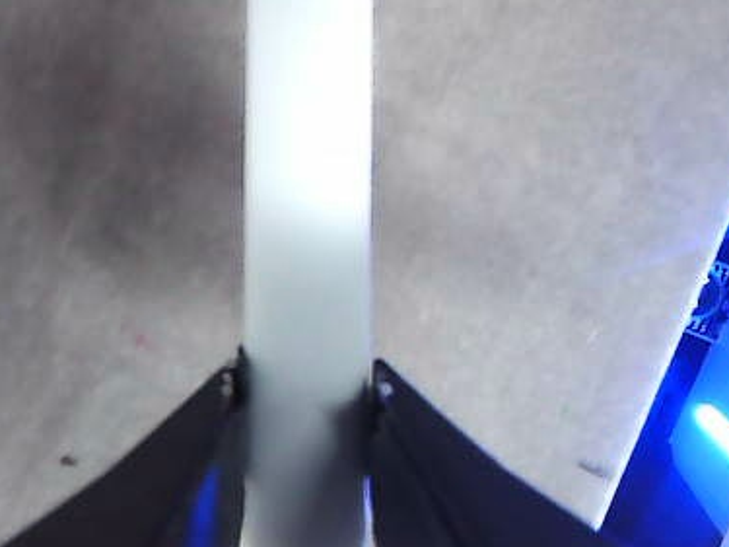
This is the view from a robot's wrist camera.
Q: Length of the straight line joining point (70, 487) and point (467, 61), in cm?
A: 18.0 centimetres
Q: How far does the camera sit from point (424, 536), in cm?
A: 9.6 centimetres
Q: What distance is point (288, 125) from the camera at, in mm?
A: 115 millimetres
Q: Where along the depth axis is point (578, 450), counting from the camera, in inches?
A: 10.4 inches
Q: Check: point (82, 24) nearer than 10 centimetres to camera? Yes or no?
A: No
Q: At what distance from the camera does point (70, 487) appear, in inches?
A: 10.9 inches
